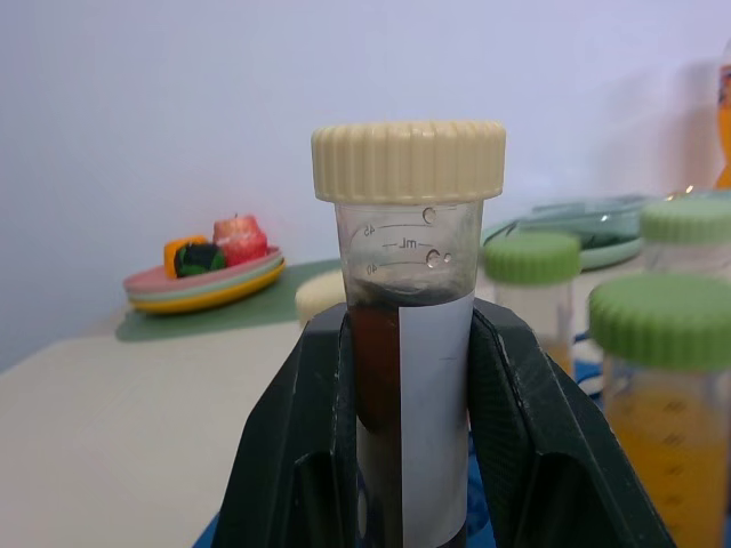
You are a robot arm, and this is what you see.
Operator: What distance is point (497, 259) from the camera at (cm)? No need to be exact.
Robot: Close to 16cm.
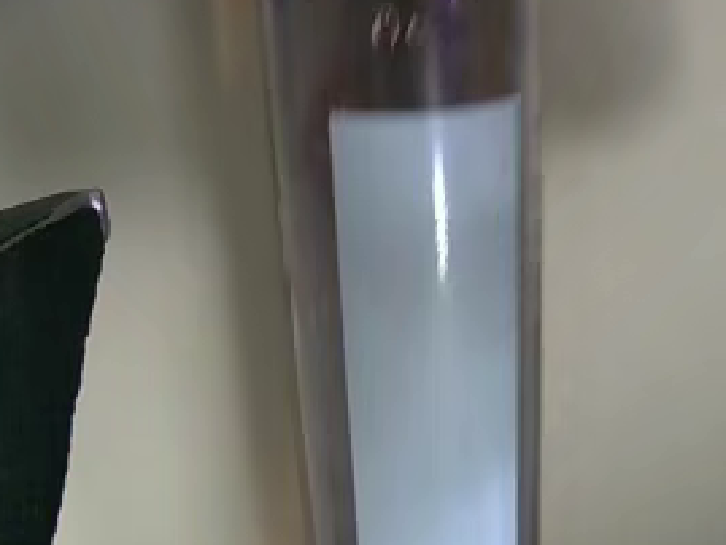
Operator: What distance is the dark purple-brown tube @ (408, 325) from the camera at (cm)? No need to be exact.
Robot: Close to 11cm.
